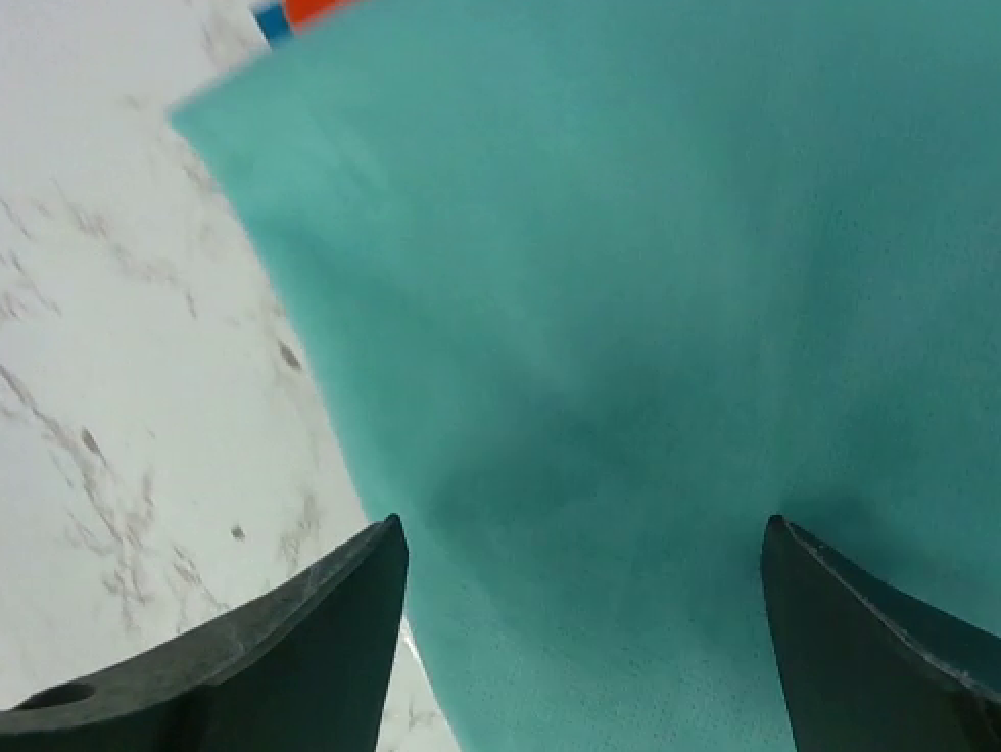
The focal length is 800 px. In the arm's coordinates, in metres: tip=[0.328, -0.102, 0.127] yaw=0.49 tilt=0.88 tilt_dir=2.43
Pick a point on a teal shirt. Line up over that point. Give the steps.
Teal shirt: pixel (760, 248)
Where the gripper would land: (619, 527)
Error right in the image ≈ 0.028 m
Error up in the image ≈ 0.055 m
Image right, in the arm's axes = (cos(yaw), sin(yaw)) = (cos(0.49), sin(0.49)) = (0.882, 0.471)
Image up, in the arm's axes = (-sin(yaw), cos(yaw)) = (-0.471, 0.882)
Move = error right · image right + error up · image up = 0.028 · (0.882, 0.471) + 0.055 · (-0.471, 0.882) = (-0.001, 0.062) m
Target = tip + move = (0.328, -0.102) + (-0.001, 0.062) = (0.327, -0.040) m
Length of the move = √((-0.001)² + 0.062²) = 0.062 m
Lined up already (within 0.02 m)? 0.062 ≥ 0.02, so no
